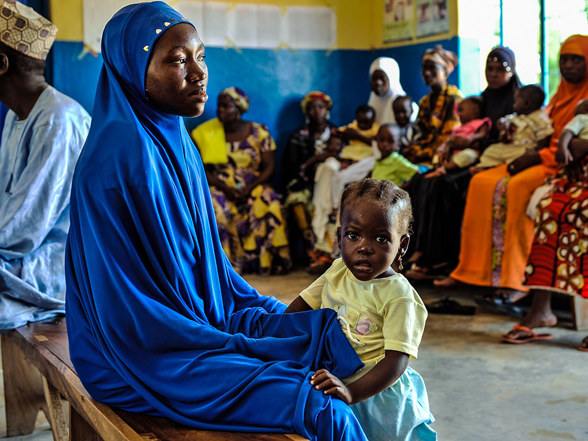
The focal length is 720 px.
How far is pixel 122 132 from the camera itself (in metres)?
1.78

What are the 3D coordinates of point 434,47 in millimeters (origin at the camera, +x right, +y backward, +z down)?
(1360, -6903, -1674)

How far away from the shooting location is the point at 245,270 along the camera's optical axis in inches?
283

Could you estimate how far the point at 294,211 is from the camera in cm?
747

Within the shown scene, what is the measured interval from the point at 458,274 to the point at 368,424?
11.5ft

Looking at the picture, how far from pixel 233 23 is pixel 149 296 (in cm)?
660

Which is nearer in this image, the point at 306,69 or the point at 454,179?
the point at 454,179

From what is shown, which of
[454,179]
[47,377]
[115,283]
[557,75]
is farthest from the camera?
[557,75]

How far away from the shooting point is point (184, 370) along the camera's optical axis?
1.69m

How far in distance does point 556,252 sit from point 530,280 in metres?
0.23

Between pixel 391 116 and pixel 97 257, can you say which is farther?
pixel 391 116

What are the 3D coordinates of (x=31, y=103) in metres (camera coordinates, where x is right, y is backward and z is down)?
(-1.14, -3.15, -0.51)

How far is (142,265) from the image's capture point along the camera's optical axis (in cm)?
173

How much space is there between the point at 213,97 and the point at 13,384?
209 inches

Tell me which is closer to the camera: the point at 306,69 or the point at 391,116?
the point at 391,116

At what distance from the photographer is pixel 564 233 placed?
417 centimetres

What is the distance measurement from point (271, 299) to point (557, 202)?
107 inches

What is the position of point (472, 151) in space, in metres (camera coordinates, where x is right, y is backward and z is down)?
(1.38, -5.49, -0.53)

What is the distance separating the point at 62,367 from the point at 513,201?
3.34 m

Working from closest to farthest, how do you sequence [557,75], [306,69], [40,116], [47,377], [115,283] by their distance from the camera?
[115,283] < [47,377] < [40,116] < [557,75] < [306,69]

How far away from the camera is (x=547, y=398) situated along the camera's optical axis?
3.20m

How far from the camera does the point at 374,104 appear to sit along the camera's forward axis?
7.24 meters

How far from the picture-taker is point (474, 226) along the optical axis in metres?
5.01
